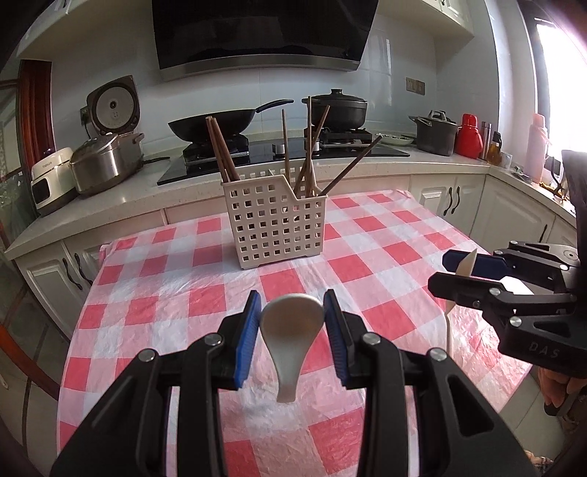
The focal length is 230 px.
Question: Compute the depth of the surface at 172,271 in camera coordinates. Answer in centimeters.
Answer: 36.2 cm from the camera.

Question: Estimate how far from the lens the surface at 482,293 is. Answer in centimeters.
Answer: Looks like 9.5 cm.

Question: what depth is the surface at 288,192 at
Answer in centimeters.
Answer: It's roughly 30.9 cm from the lens.

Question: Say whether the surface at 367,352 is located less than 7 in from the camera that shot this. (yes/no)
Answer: yes

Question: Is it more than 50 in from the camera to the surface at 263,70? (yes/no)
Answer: no

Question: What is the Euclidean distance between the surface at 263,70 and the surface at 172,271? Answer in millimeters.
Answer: I get 966 mm.

